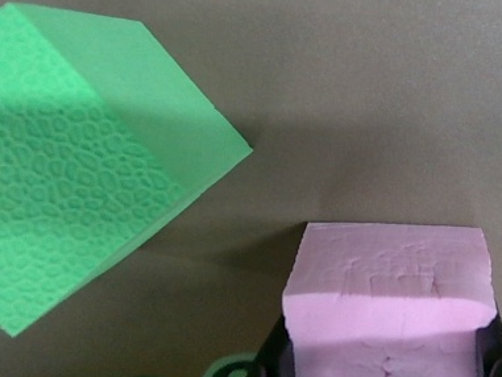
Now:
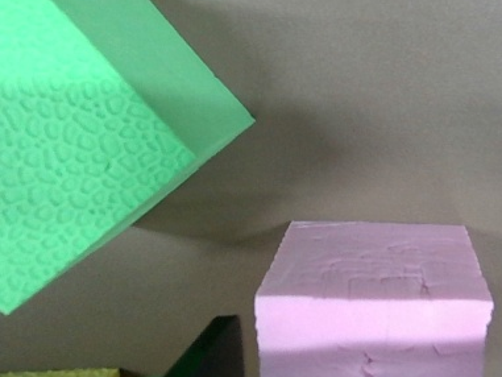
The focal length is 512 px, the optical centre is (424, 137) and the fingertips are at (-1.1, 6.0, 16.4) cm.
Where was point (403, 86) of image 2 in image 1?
[395, 116]
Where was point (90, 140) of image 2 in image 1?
[90, 177]
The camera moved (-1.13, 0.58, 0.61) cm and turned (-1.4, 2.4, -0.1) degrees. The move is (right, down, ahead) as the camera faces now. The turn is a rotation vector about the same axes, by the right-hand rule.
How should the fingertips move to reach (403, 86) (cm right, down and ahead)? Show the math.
Match in image 1: (395, 116)
Lens distortion: small
Corrected for the turn = (395, 116) rotated by (1.4, -2.4, 0.1) degrees = (373, 103)
Shift in x = 373 - 403 = -30 px
Pixels from centre = 373 - 424 = -51 px
Depth = (focal length · move right - pixels from centre · move ahead) / shift = (512 · (-1.13) - (-51) · 0.61) / (-30) = (-578.56 - (-31.11)) / (-30) = -547.45 / (-30) = 18.2 cm
Right of the camera = (x - centre x) · depth / focal length = (403 - 424) · 18.2 / 512 = -0.7 cm
Down from the camera = (y - centre y) · depth / focal length = (86 - 137) · 18.2 / 512 = -1.8 cm
Offset = (right, down, depth) - fingertips = (-0.7, -1.8, 18.2) - (-1.1, 6.0, 16.4) = (0.4, -7.8, 1.8) cm
If I closed now, would that point be between the fingertips? no
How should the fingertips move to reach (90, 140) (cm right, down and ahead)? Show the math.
Match in image 1: (90, 177)
Lens distortion: small
Corrected for the turn = (90, 177) rotated by (1.4, -2.4, 0.1) degrees = (59, 165)
Shift in x = 59 - 90 = -31 px
Pixels from centre = 59 - 424 = -365 px
Depth = (focal length · move right - pixels from centre · move ahead) / shift = (512 · (-1.13) - (-365) · 0.61) / (-31) = (-578.56 - (-222.65)) / (-31) = -355.91 / (-31) = 11.5 cm
Right of the camera = (x - centre x) · depth / focal length = (90 - 424) · 11.5 / 512 = -7.5 cm
Down from the camera = (y - centre y) · depth / focal length = (140 - 137) · 11.5 / 512 = 0.1 cm
Offset = (right, down, depth) - fingertips = (-7.5, 0.1, 11.5) - (-1.1, 6.0, 16.4) = (-6.4, -5.9, -4.9) cm
If I closed now, would that point be between the fingertips? no
